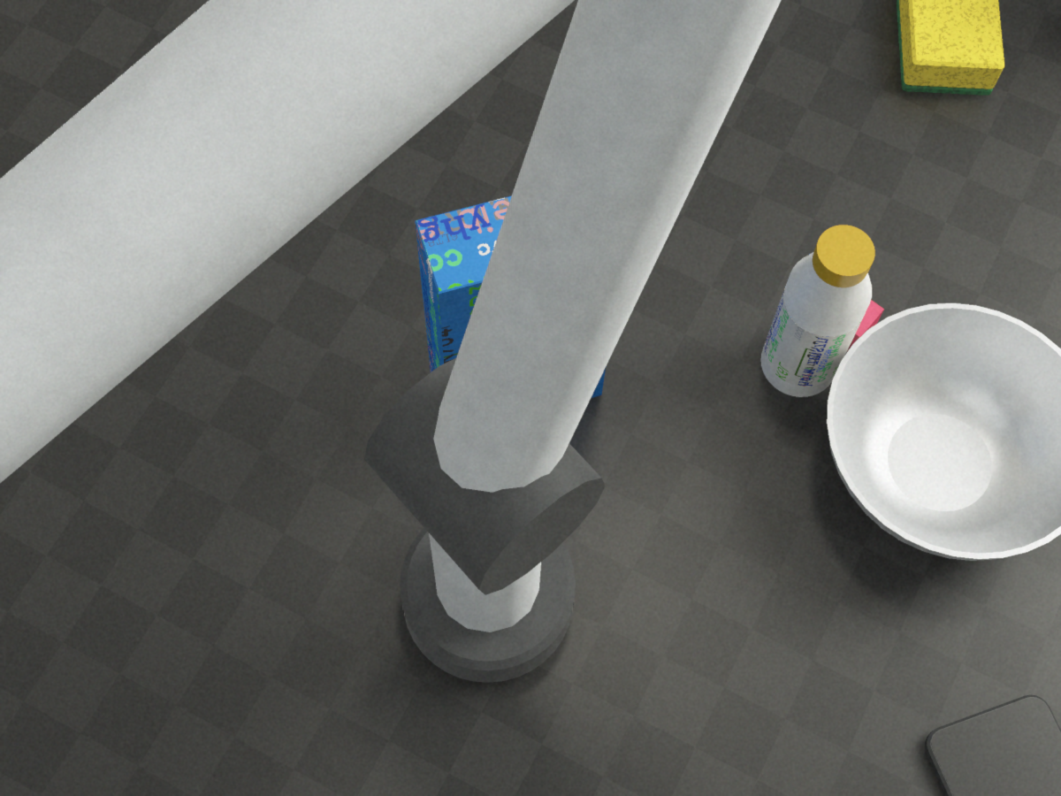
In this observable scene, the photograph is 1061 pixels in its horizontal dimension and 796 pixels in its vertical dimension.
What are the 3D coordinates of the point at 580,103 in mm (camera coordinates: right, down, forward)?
(15, -89, 464)

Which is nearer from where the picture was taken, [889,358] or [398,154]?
[889,358]

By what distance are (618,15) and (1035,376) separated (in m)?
0.52

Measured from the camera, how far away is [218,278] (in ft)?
1.19

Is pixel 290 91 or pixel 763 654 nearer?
pixel 290 91

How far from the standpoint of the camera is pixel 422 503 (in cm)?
64.6

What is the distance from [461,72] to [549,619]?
0.49 metres

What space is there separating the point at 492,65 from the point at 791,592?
54.2 centimetres

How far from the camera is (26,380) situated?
0.35m

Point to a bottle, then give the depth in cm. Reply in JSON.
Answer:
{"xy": [820, 312], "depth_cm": 81.1}

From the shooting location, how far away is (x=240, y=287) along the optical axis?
3.036ft

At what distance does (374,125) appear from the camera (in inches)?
14.02

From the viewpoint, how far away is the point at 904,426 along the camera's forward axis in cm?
89.1

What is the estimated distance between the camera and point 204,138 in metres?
0.34

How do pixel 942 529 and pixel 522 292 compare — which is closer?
pixel 522 292

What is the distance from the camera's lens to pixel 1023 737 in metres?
0.81

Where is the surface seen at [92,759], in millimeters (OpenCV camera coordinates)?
(-233, 192, 811)

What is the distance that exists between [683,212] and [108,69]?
0.38 metres
